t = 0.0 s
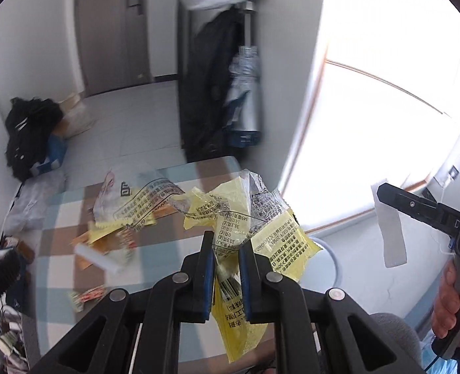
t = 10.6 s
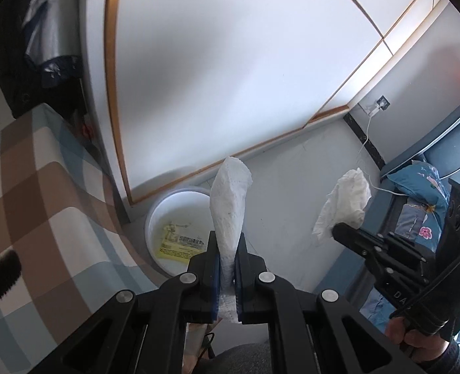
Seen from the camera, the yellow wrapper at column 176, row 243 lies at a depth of 545 mm.
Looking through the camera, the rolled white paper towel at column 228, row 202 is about 105 mm away.
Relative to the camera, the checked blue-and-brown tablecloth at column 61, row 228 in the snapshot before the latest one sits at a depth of 291 mm.
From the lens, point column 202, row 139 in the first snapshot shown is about 485 mm away.
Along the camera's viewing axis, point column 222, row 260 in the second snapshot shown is 94 mm out.
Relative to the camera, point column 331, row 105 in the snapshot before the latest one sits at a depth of 310 mm.
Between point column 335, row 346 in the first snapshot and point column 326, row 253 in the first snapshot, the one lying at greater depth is point column 326, row 253 in the first snapshot.
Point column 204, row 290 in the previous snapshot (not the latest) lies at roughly 73 mm from the camera.
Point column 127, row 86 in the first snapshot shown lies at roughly 1995 mm from the camera.
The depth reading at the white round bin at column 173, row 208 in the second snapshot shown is 480 mm.
